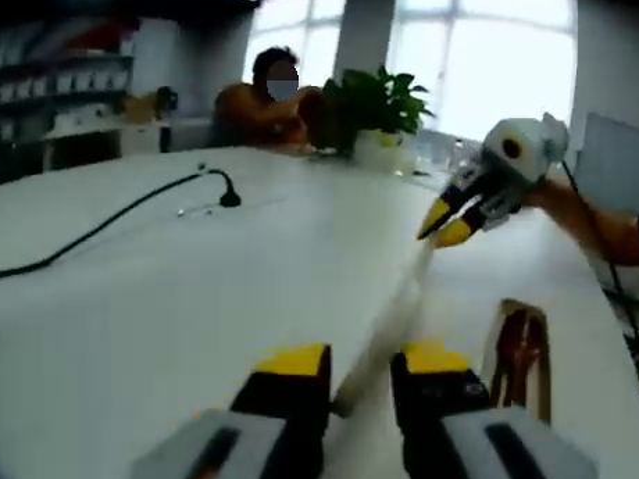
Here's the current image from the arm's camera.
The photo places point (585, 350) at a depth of 7.0 inches.
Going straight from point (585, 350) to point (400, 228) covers 13.0 inches.
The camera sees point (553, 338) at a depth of 8.0 inches.
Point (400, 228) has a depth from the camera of 17.8 inches.
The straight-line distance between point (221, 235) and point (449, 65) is 100.4 inches.
